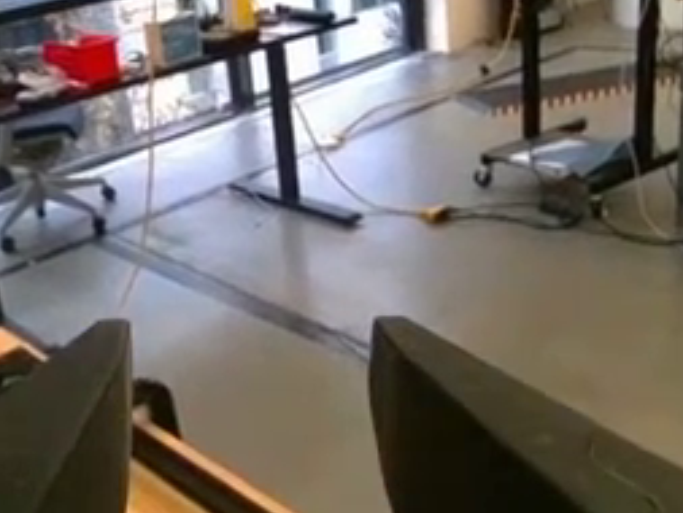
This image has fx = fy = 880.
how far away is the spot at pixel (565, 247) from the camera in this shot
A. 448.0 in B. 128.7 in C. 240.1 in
B. 128.7 in
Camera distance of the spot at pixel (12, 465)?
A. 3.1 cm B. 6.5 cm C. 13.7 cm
B. 6.5 cm
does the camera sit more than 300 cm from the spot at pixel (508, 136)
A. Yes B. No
A. Yes
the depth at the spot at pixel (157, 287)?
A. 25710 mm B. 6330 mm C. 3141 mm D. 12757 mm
C. 3141 mm
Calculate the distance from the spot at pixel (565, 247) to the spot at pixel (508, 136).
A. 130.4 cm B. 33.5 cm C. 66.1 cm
A. 130.4 cm
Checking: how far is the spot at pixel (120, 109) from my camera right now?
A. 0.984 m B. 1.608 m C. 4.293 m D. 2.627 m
C. 4.293 m
